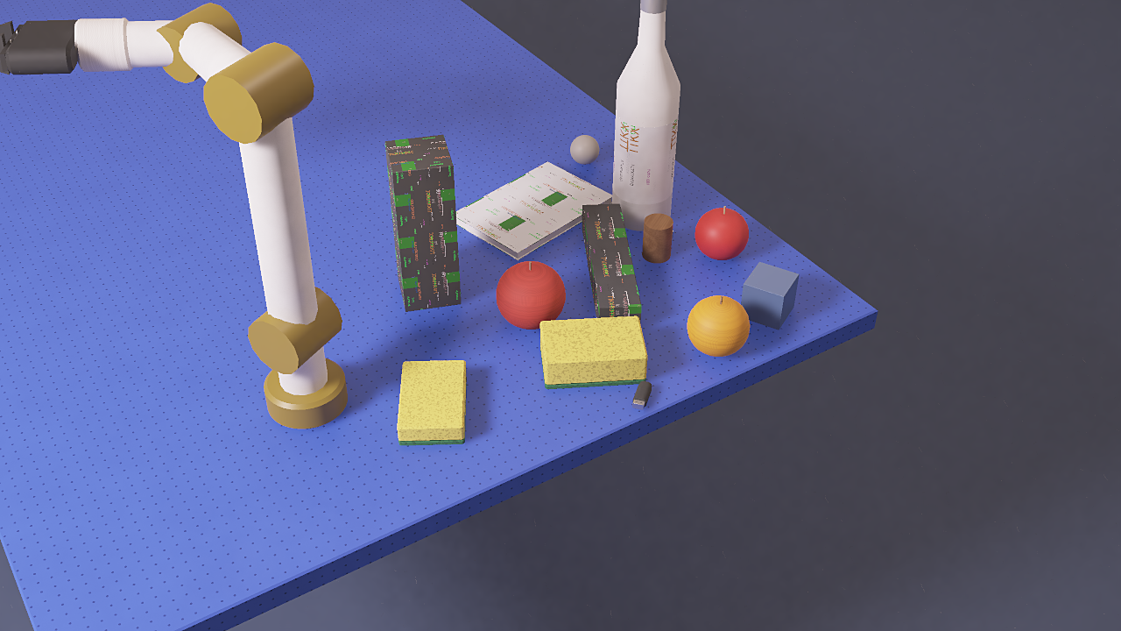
### Tell me which of the sponge at (x=593, y=352) and point (x=715, y=419) is more distant from the lens.
The more distant is point (x=715, y=419).

### Distance of the book at (x=531, y=209) from the lens? Roughly is fine.
It's roughly 1.6 meters from the lens.

### Give the depth of point (x=972, y=44) relative to the camera. Roughly is fine.
Looks like 3.4 meters.

### How far into the scene is the plug at (x=642, y=395), counting from the camera? Roughly is fine.
Roughly 1.3 meters.

### Do you think point (x=562, y=521) or the ball at (x=584, y=149) is closer to the camera?
That would be the ball at (x=584, y=149).

